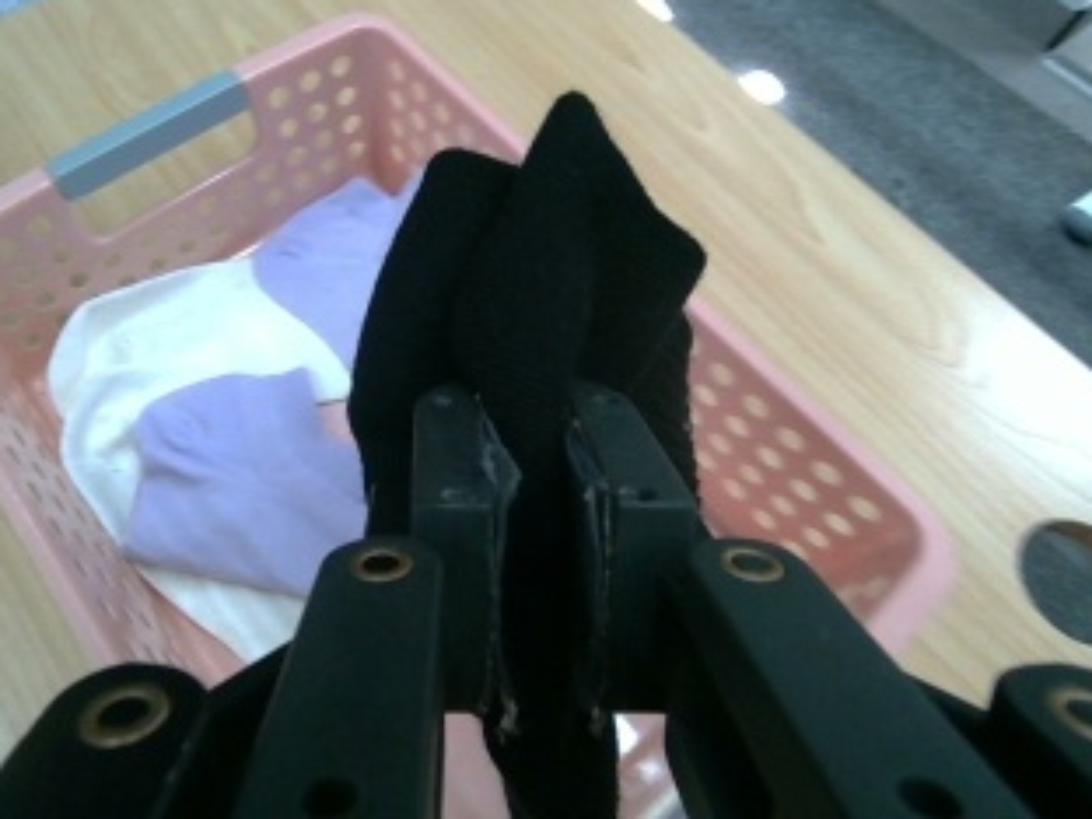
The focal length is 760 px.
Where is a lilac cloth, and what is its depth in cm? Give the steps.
Pixel: (246, 505)
Edges: (242, 583), (254, 380)
Span in pixels = sqrt((254 - 242)^2 + (583 - 380)^2) = 203 px
Real span: about 8.2 cm
Depth = focal length * real span / span in pixels = 760 * 8.2 / 203 = 30.7 cm
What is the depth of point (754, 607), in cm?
6.3
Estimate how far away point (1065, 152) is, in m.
1.181
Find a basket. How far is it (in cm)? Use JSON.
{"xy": [344, 96], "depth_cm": 32.9}
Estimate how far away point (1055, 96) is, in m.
1.229
